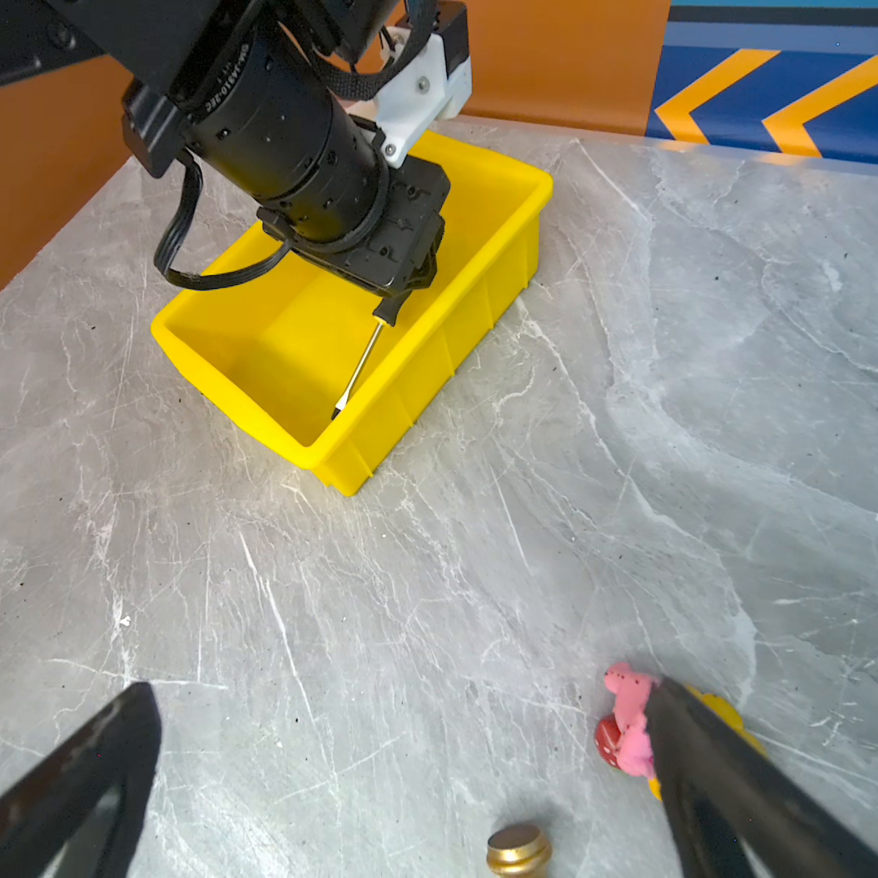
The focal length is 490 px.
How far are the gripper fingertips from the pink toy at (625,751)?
16.4 cm.
